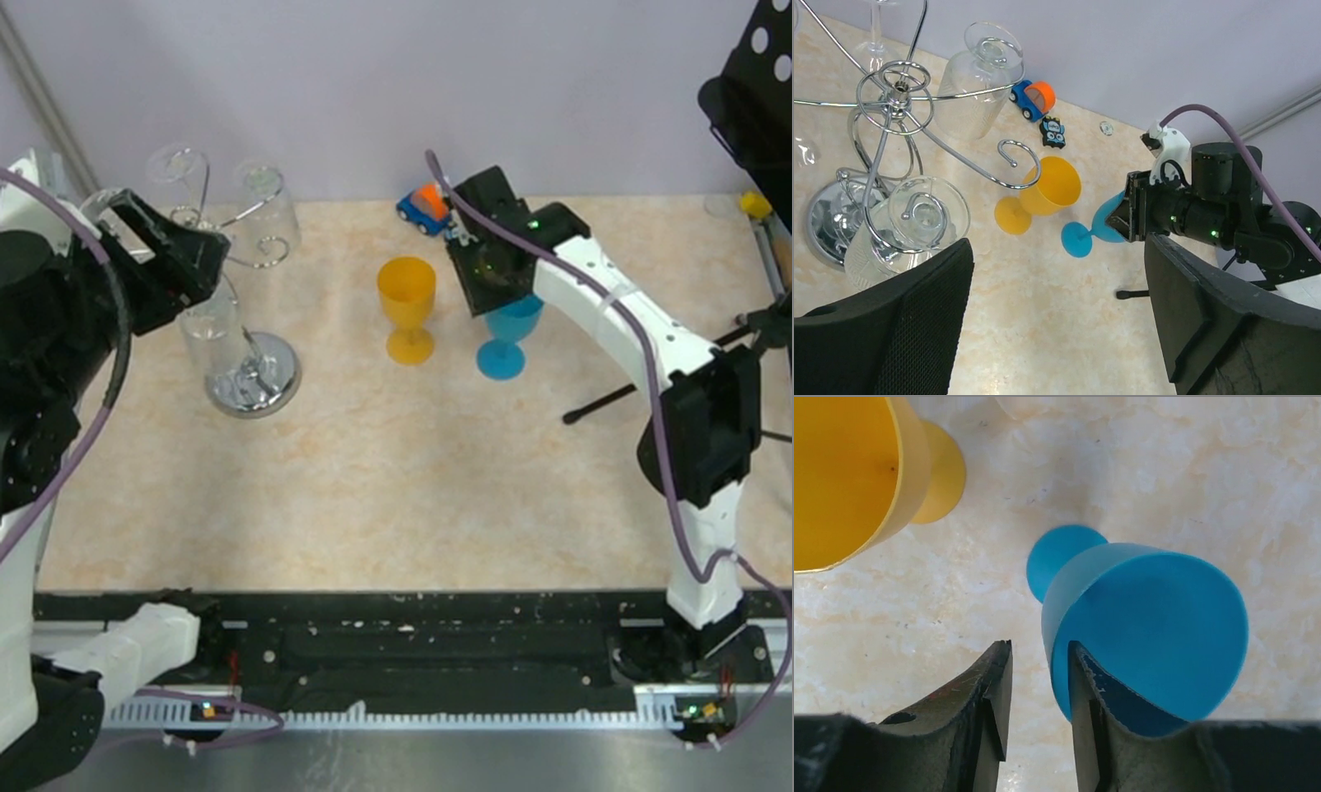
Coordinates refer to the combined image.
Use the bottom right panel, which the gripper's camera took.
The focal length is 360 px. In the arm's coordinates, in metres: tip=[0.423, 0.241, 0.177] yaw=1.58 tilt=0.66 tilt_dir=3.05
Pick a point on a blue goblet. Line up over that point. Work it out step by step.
Blue goblet: at (1159, 620)
Where the gripper would land: (1026, 582)
Offset right in the image ~ 0.071 m
Offset up in the image ~ -0.003 m
Image right, in the arm's axes = (cos(yaw), sin(yaw)) = (cos(1.58), sin(1.58)) = (-0.009, 1.000)
Image up, in the arm's axes = (-sin(yaw), cos(yaw)) = (-1.000, -0.009)
Move = offset right * image right + offset up * image up = 0.071 * (-0.009, 1.000) + (-0.003) * (-1.000, -0.009) = (0.002, 0.071) m
Goal = tip + move = (0.423, 0.241) + (0.002, 0.071) = (0.425, 0.312) m
Length of the move = sqrt(0.002**2 + 0.071**2) = 0.071 m
Lined up before the move (within 0.02 m)? 0.071 >= 0.02, so no
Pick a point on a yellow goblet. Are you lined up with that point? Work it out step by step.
Yellow goblet: at (796, 471)
Where the gripper would land: (1026, 582)
Offset right in the image ~ -0.107 m
Offset up in the image ~ 0.073 m
Image right, in the arm's axes = (cos(yaw), sin(yaw)) = (cos(1.58), sin(1.58)) = (-0.009, 1.000)
Image up, in the arm's axes = (-sin(yaw), cos(yaw)) = (-1.000, -0.009)
Move = offset right * image right + offset up * image up = -0.107 * (-0.009, 1.000) + 0.073 * (-1.000, -0.009) = (-0.072, -0.108) m
Goal = tip + move = (0.423, 0.241) + (-0.072, -0.108) = (0.351, 0.133) m
Length of the move = sqrt((-0.072)**2 + (-0.108)**2) = 0.130 m
Lined up (within 0.02 m)? 0.130 >= 0.02, so no
